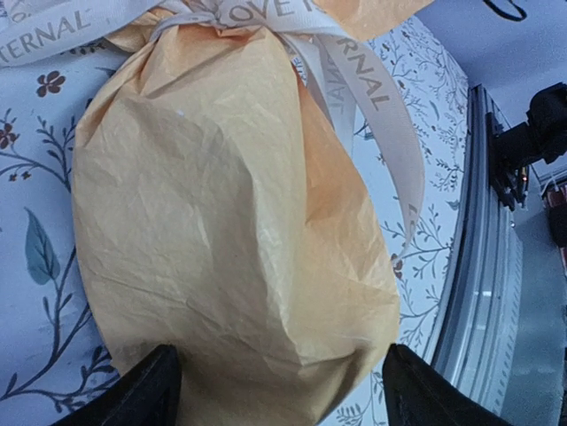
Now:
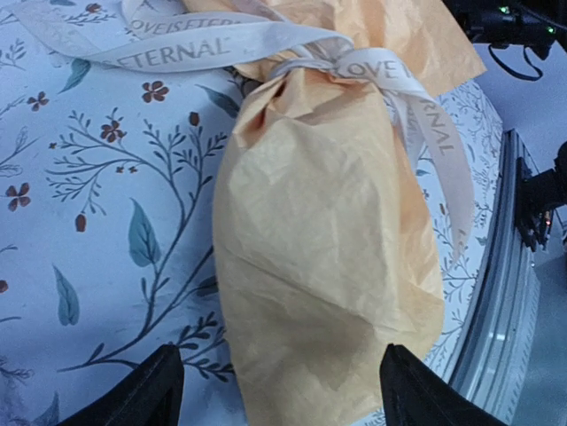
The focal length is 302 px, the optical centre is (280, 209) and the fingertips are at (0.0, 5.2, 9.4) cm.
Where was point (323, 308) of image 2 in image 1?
[205, 326]
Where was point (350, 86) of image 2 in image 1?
[240, 37]
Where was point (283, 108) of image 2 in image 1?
[143, 82]
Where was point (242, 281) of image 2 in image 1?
[116, 301]
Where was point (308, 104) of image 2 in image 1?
[175, 70]
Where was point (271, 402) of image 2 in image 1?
out of view
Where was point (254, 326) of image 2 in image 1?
[141, 348]
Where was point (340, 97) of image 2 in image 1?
[221, 53]
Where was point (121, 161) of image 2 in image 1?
[14, 168]
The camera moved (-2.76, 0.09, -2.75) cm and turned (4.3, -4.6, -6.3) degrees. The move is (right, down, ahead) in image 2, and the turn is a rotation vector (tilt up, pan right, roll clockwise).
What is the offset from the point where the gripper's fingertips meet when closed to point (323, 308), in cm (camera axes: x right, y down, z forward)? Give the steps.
In image 1: (205, 326)
Lens distortion: small
Corrected for the turn = (205, 326) rotated by (-4.3, 4.6, 6.3) degrees = (215, 343)
Shift in x = 215 - 323 = -108 px
Pixels from centre = 215 - 280 = -65 px
Depth = (focal length * move right - pixels from centre * move ahead) / shift = (302 * (-2.76) - (-65) * (-2.75)) / (-108) = (-833.52 - 178.75) / (-108) = -1012.27 / (-108) = 9.4 cm
Right of the camera: about 1.4 cm
Down from the camera: about 3.2 cm
From the fingertips = (right, down, depth) - fingertips = (1.4, 3.2, 9.4) - (0.0, 5.2, 9.4) = (1.4, -2.0, 0.0) cm
Between the fingers? maybe
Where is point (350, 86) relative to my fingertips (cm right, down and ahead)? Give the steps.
In image 1: (240, 37)
Lens distortion: too large to triangulate
Depth: about 13.3 cm
Right of the camera: about 3.3 cm
Down from the camera: about -5.8 cm
From the fingertips = (right, down, depth) - fingertips = (3.3, -5.8, 13.3) - (0.0, 5.2, 9.4) = (3.3, -11.0, 3.9) cm
Between the fingers? no
